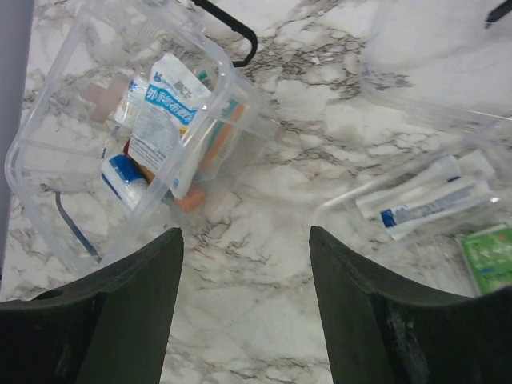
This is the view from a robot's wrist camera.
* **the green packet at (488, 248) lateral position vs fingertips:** 0.177 m right
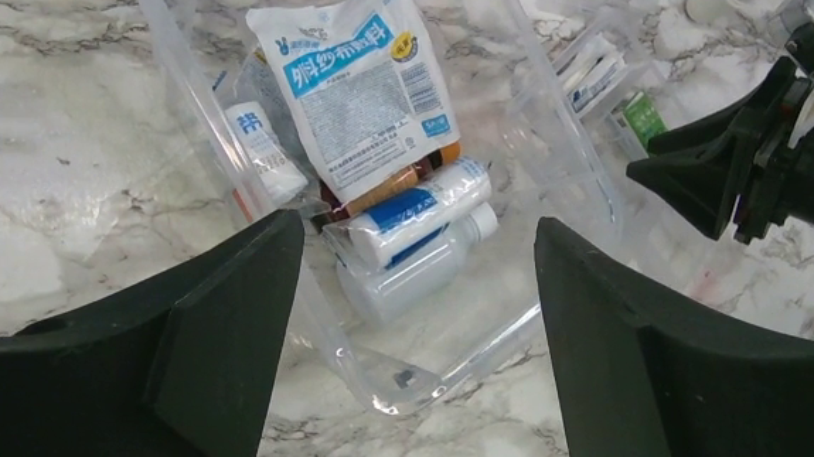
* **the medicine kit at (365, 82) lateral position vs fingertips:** 0.032 m left
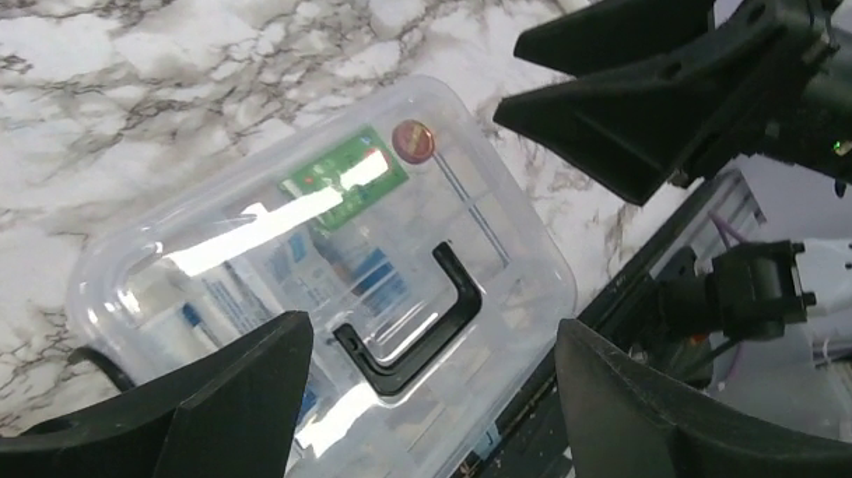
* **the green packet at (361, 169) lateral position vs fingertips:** 0.038 m left
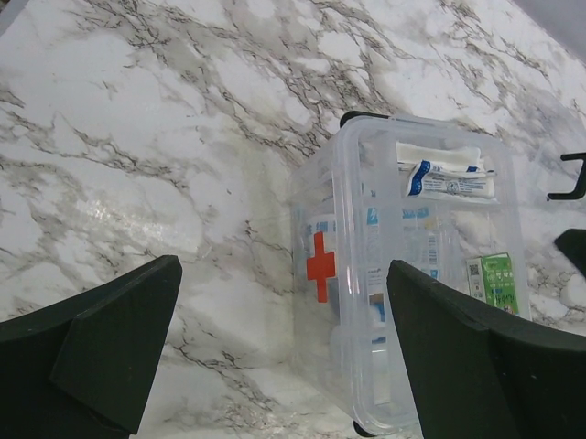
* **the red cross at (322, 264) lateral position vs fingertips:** 0.028 m right
